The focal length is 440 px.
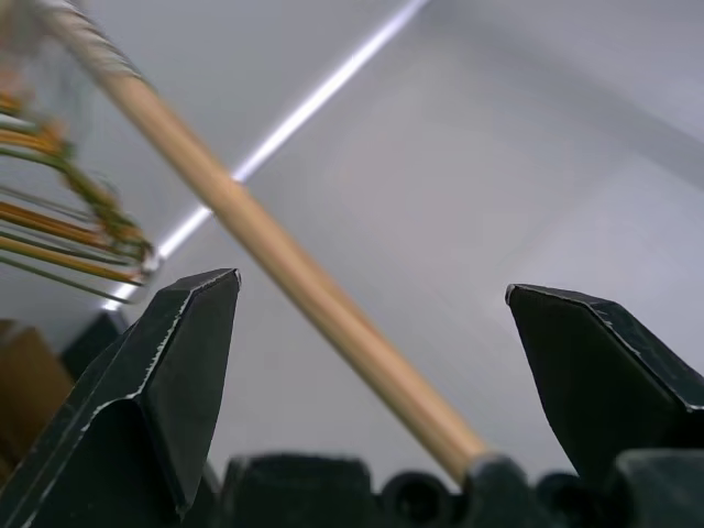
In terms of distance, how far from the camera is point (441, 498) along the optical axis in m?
0.058

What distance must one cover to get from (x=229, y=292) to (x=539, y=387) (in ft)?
0.230

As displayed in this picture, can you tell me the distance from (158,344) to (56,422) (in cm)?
1.6

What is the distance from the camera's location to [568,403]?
0.268ft

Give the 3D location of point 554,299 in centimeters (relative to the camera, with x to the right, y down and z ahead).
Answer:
(4.1, 0.7, 8.5)

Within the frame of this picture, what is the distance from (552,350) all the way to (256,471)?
6.3cm

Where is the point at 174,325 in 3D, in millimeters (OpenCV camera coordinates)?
(-28, 10, 68)

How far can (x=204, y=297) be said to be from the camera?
3.09 inches

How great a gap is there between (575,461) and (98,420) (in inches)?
3.22

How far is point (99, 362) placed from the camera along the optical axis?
6.3 centimetres

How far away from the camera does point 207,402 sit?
78mm

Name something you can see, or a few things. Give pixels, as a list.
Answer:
- wooden rail [298,276]

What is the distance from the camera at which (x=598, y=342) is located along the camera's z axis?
0.072 meters

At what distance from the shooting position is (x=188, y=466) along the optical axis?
6.9 centimetres

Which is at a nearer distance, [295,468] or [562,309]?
[295,468]

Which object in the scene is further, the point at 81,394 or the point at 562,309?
the point at 562,309

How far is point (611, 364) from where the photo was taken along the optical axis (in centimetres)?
7.0
